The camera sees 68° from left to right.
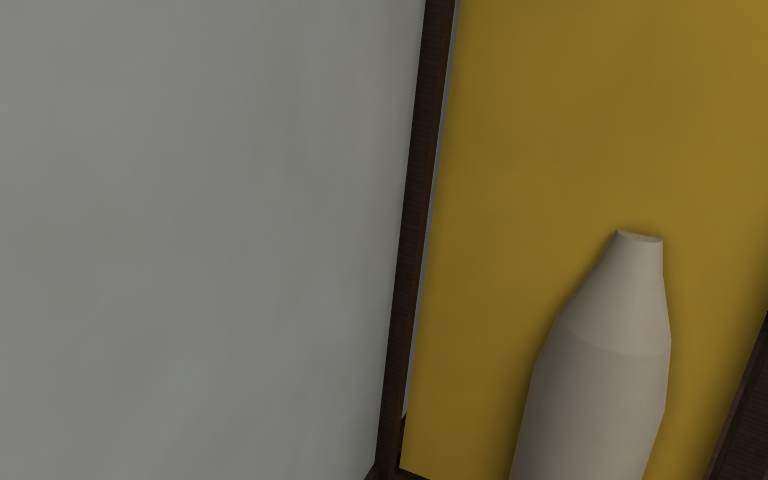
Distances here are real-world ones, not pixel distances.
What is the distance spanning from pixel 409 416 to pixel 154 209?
127.0cm

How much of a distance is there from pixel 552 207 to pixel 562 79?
0.294 metres

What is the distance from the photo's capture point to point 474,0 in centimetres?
128.8

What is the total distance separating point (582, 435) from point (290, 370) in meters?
0.731

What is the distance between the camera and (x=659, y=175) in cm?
125.0

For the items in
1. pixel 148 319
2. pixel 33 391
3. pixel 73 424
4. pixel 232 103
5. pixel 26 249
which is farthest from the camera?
pixel 232 103

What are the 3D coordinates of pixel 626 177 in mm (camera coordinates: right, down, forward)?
(541, -139, 1278)

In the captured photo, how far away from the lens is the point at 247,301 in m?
0.864

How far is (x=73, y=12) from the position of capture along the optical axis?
19.51 inches

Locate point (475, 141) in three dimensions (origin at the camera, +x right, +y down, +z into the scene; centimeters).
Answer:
(22.1, -23.8, 138.7)

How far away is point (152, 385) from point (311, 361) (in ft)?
1.499

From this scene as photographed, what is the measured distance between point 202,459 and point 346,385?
1.769 feet

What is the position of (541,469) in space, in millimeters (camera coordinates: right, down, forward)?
(396, 577, 1440)

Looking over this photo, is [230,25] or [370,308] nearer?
[230,25]

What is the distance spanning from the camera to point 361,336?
4.513 ft

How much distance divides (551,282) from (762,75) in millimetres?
615

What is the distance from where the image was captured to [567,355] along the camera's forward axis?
4.425 ft

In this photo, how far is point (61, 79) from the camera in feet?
1.639

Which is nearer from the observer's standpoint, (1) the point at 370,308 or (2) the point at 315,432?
(2) the point at 315,432

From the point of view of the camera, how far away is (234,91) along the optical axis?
0.722 m

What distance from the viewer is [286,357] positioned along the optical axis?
3.375 feet

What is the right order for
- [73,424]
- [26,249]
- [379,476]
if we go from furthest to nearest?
[379,476] > [73,424] > [26,249]
